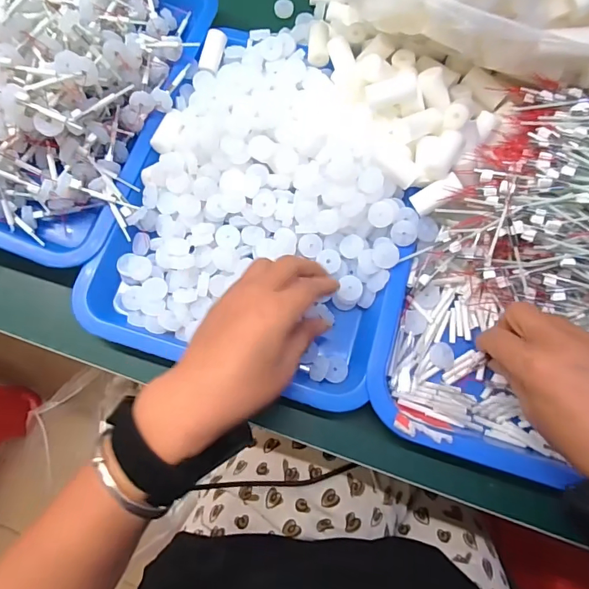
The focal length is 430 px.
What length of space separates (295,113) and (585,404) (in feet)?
1.010

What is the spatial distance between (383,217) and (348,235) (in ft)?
0.114

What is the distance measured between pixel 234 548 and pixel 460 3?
49.2 cm

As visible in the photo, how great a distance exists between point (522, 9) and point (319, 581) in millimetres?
479

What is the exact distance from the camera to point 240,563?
1.265 feet

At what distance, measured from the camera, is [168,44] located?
38.6 cm

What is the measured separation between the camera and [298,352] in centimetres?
30.7

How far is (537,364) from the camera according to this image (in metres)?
0.289

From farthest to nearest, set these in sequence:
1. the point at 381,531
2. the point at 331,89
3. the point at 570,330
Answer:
the point at 381,531
the point at 331,89
the point at 570,330

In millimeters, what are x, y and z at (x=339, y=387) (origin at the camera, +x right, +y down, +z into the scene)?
(36, 75, 358)

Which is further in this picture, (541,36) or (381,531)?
(381,531)

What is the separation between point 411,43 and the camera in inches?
15.60

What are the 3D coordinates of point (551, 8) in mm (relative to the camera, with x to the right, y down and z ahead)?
(188, -211, 317)

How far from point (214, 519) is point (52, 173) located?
1.203 feet

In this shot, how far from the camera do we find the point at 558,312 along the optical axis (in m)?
0.361

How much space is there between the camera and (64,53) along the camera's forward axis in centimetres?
32.3

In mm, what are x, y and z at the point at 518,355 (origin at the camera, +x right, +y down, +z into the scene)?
(150, 40, 302)

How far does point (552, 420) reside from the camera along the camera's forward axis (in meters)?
0.285

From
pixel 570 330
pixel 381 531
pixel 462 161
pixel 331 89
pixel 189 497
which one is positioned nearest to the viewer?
pixel 570 330

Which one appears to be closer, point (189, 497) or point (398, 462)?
point (398, 462)

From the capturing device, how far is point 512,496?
34.1 centimetres

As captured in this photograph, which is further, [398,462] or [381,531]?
[381,531]

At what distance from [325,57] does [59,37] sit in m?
0.232
